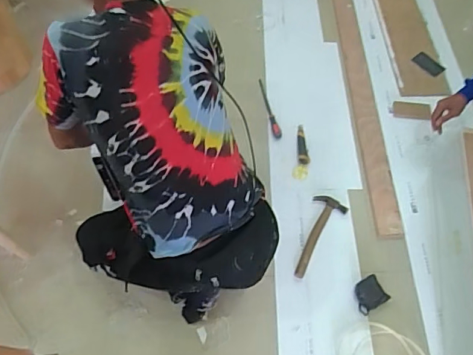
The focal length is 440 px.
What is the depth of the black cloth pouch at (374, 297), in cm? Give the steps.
Edge pixels: (360, 312), (388, 294)
True size ≈ 9.7 cm
Size in the image = √((388 - 360)² + (312 - 294)²) = 33 px
Depth = focal length × true size / size in the image = 440 × 9.7 / 33 = 129.3 cm
